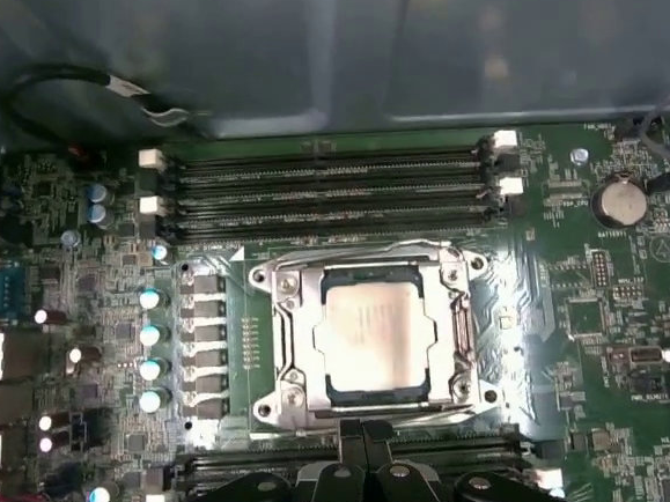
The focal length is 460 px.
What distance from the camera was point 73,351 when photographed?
0.590ft

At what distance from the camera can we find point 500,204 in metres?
0.190

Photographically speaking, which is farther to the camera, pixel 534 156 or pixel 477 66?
pixel 534 156

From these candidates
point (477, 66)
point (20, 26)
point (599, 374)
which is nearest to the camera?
point (20, 26)

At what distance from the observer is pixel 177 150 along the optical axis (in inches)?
8.10

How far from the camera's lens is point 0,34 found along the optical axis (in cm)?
13.5

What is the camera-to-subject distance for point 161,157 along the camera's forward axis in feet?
0.623

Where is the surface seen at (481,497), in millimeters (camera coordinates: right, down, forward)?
(33, 56, 102)

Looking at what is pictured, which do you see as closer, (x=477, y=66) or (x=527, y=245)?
(x=477, y=66)

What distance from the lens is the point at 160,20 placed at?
0.136 m

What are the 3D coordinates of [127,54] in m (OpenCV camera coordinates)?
(-0.068, -0.064, 0.151)

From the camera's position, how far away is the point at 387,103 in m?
0.189

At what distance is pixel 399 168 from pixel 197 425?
0.458 feet

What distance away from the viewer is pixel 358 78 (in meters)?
0.169

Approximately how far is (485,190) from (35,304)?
0.652 ft

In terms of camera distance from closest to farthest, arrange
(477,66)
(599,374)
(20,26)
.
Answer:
(20,26) < (477,66) < (599,374)

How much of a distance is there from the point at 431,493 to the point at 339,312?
9.2 centimetres

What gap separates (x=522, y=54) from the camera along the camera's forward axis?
0.528 ft

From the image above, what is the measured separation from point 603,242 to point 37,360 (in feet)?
0.805

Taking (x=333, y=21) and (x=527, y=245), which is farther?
(x=527, y=245)

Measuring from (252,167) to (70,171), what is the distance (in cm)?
8.3

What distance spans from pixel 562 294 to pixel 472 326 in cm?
4.3

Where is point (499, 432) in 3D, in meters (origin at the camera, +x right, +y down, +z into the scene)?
(0.068, 0.075, 0.187)
